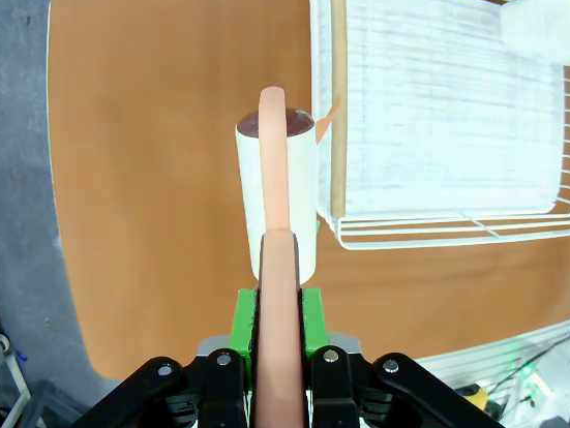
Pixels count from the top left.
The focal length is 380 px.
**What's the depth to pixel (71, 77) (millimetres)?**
404 mm

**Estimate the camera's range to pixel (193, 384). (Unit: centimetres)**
9.8 cm

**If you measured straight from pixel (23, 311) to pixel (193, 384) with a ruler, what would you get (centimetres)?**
164.9 cm

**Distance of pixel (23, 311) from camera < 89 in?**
yep

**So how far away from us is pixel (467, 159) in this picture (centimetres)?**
49.1 cm

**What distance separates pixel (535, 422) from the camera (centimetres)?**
77.2 cm

